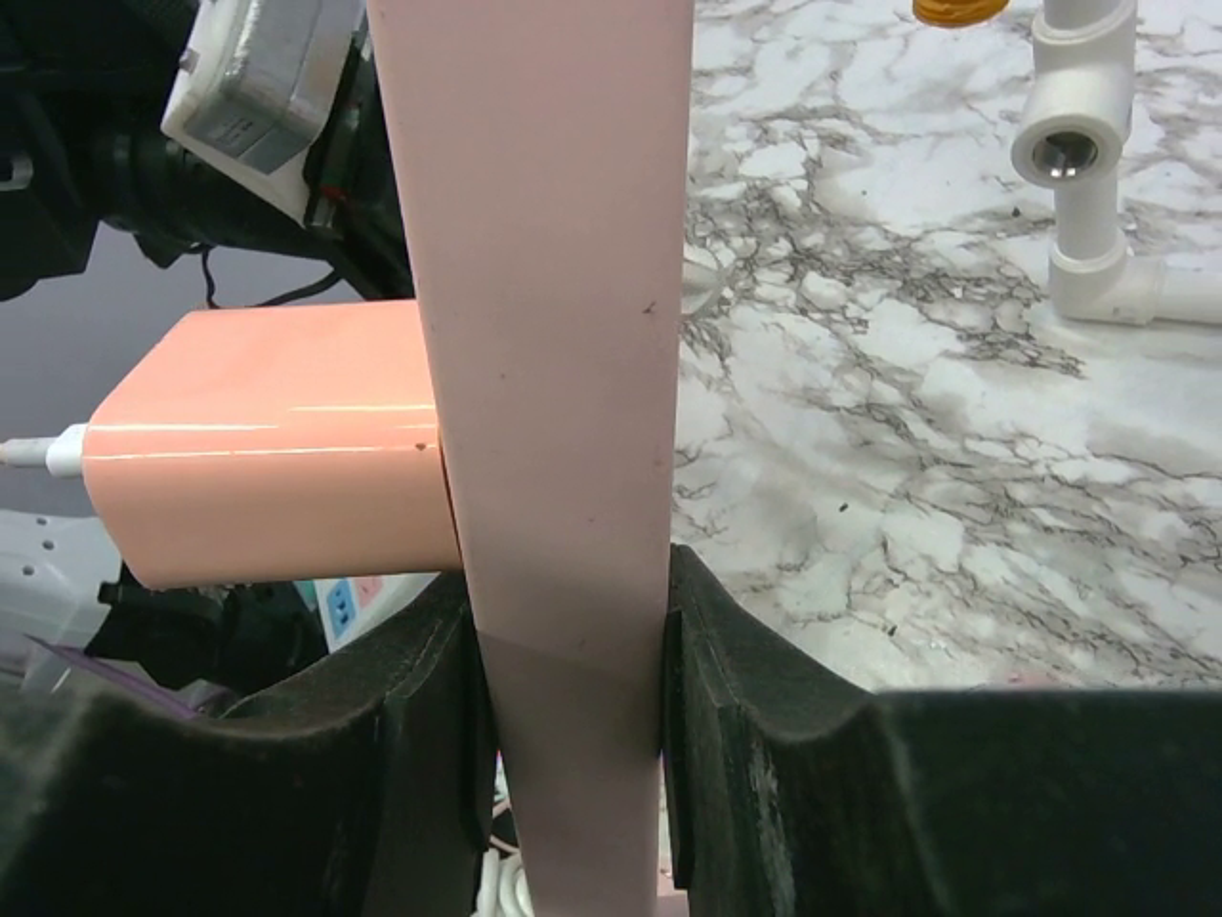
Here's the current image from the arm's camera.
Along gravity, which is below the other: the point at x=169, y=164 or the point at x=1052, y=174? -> point at x=1052, y=174
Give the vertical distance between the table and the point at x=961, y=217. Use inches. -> 0.0
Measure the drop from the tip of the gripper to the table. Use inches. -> 10.3
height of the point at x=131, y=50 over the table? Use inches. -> 13.2
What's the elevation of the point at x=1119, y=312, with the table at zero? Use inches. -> 0.6
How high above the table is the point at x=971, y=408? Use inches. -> 0.0
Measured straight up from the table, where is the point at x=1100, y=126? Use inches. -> 6.1
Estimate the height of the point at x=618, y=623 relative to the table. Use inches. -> 11.6
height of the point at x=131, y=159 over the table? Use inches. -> 12.2
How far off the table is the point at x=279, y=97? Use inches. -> 12.7
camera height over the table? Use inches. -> 15.0
